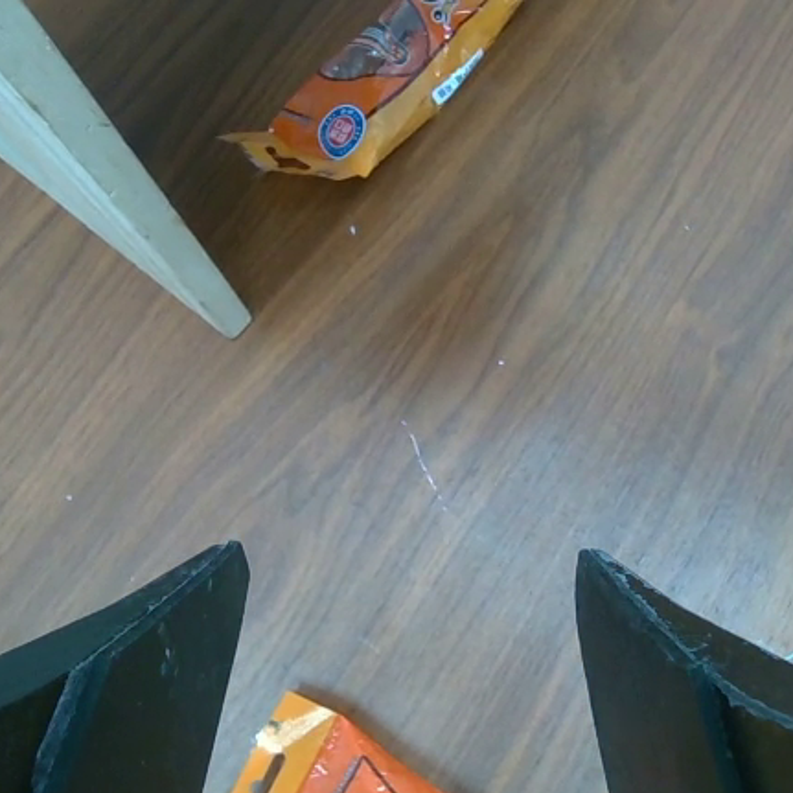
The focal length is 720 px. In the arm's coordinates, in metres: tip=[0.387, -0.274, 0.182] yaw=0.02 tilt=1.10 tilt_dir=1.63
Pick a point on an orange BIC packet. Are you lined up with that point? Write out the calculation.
Orange BIC packet: at (405, 65)
Spot straight below the gripper: (450, 601)
Error right in the image ≈ -0.018 m
Error up in the image ≈ 0.243 m
Image right, in the arm's axes = (cos(yaw), sin(yaw)) = (cos(0.02), sin(0.02)) = (1.000, 0.020)
Image up, in the arm's axes = (-sin(yaw), cos(yaw)) = (-0.020, 1.000)
Move = error right × image right + error up × image up = -0.018 × (1.000, 0.020) + 0.243 × (-0.020, 1.000) = (-0.023, 0.243) m
New position = tip + move = (0.387, -0.274) + (-0.023, 0.243) = (0.364, -0.031) m
Distance to move = √((-0.023)² + 0.243²) = 0.244 m
Lined up (within 0.02 m)? 0.244 ≥ 0.02, so no
